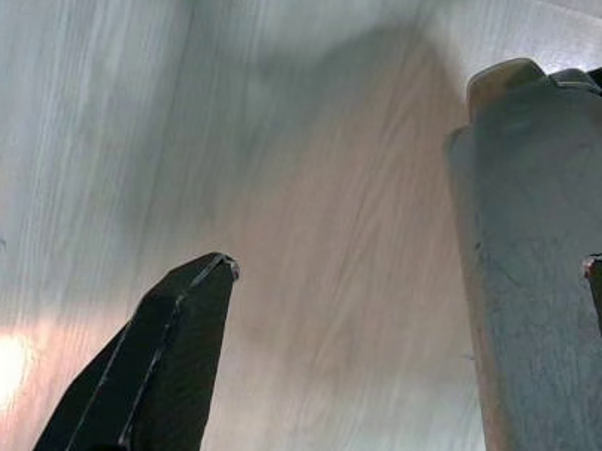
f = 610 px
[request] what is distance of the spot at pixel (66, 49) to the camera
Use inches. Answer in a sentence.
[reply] From where the picture was taken, the spot at pixel (66, 49) is about 19.6 in away.
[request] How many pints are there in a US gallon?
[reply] There are 8 US pints in one US gallon.
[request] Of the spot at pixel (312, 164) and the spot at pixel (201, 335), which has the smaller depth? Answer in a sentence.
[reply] Between the spot at pixel (312, 164) and the spot at pixel (201, 335), the one more in the foreground is the spot at pixel (201, 335).
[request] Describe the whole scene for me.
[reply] The camera looks down at a pale surface with a wood-grain pattern, partly covered by soft shadows and with a bright glare at the left edge. A black, pointed gripper finger reaches in from the lower left, and the tip of another shows at the right edge. A long grey object with a scuffed face and a brownish corner at its top lies along the right side.
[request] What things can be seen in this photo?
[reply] Two black gripper fingertips, a long scuffed grey object and a pale wood-grain surface are in view.
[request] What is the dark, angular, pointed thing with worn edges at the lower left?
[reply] A gripper finger
